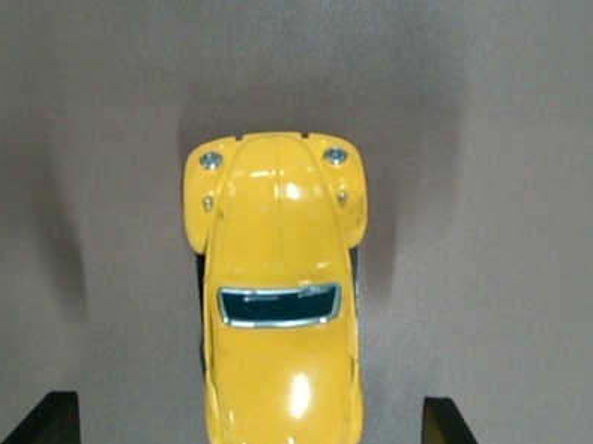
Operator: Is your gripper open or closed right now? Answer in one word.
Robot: Open
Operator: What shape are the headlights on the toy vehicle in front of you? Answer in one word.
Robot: Round
Operator: Please report the distance between the lens and the spot at <413, 237>. Report lengths in cm. A rough figure will do. Tell me briefly.
Robot: That's 18 cm.
Operator: the car seen at <279, 320> further than 10 cm from cam
(yes/no)
Robot: yes
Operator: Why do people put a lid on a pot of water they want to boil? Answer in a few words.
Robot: To heat it faster
Operator: I'd like to know the distance between the car seen at <279, 320> and the spot at <125, 419>. Report lengths in cm. A rough figure will do. Tell me briefly.
Robot: That's roughly 8 cm.
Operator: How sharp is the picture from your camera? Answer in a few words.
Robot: Slightly soft and grainy
